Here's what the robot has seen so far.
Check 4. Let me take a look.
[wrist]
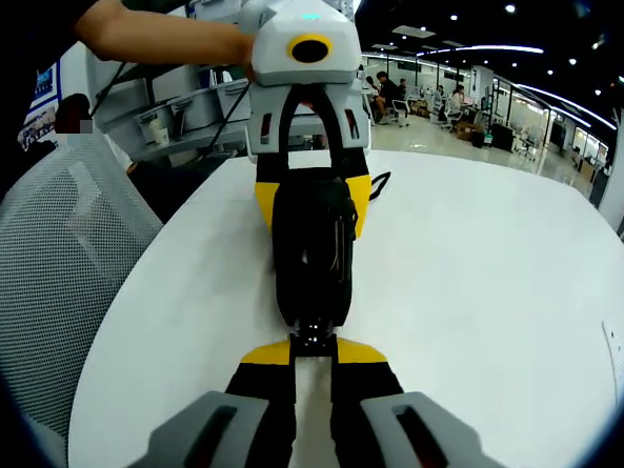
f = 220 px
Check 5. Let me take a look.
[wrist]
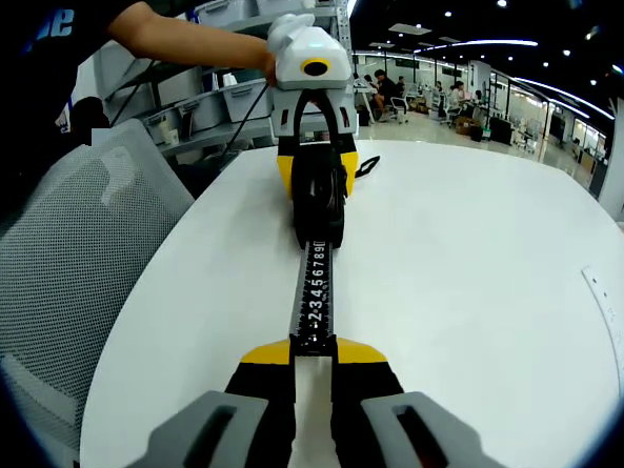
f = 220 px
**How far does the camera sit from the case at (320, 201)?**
0.185 m.

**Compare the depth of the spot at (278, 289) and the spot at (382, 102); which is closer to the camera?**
The spot at (278, 289).

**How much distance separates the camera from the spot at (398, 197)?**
0.280 m.

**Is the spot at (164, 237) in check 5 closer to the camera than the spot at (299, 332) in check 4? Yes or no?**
No.

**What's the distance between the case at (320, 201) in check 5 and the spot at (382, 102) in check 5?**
4.478 m.

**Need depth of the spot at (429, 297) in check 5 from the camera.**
0.159 m.

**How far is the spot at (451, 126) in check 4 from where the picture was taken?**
3.754 m.

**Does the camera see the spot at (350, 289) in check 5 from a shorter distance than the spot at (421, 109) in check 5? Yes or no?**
Yes.

